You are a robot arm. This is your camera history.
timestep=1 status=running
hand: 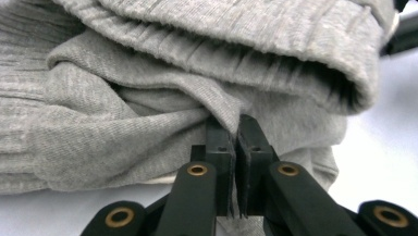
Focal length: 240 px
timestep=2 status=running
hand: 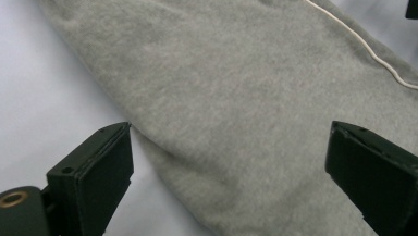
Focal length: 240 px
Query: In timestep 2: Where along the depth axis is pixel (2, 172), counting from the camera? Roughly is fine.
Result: 123 millimeters.
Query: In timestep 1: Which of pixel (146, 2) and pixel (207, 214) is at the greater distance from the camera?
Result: Pixel (146, 2).
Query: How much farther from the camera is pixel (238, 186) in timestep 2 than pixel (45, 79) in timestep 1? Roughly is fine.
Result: 22 millimeters.
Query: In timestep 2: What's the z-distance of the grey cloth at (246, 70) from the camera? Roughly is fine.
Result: 189 millimeters.
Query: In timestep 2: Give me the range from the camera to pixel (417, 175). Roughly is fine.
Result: 61 millimeters.
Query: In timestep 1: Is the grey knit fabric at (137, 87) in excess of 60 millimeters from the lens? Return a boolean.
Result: True
